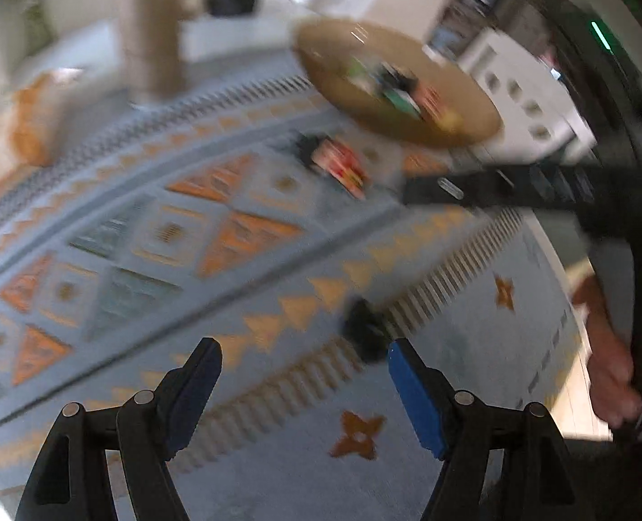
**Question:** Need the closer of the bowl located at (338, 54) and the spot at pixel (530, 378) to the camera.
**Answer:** spot at pixel (530, 378)

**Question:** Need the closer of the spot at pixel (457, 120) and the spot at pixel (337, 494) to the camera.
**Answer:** spot at pixel (337, 494)

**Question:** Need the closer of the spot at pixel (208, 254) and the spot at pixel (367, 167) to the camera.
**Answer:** spot at pixel (208, 254)

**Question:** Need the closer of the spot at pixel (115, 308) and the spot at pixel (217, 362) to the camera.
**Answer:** spot at pixel (217, 362)

